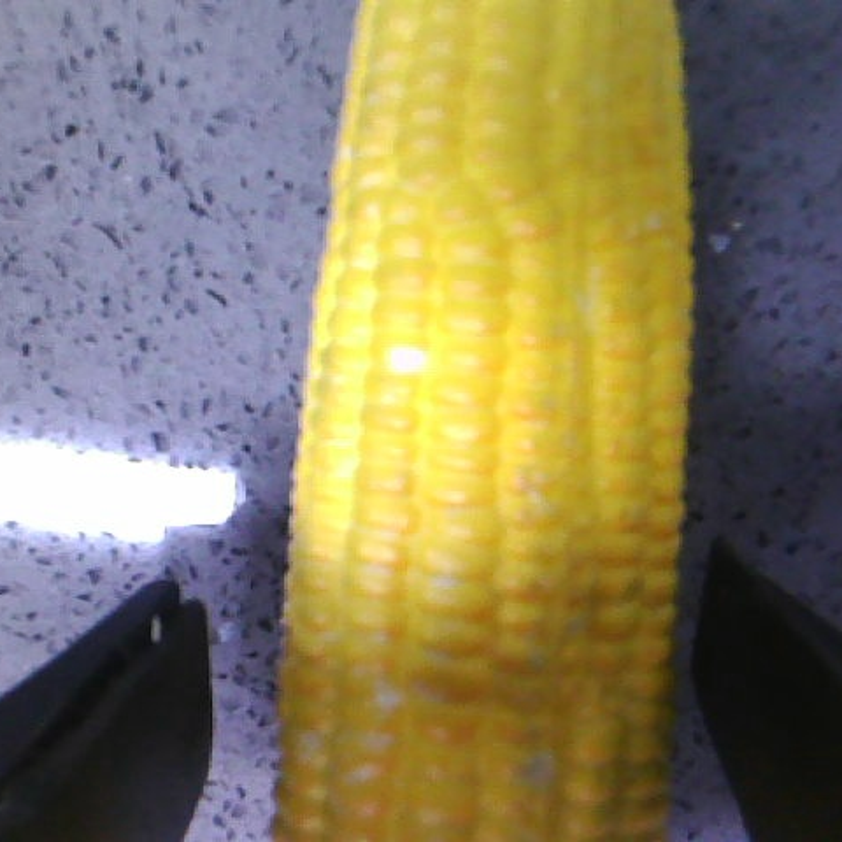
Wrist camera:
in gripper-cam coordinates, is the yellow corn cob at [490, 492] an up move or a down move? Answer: up
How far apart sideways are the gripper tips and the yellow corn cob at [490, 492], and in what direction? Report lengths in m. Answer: right 0.003 m
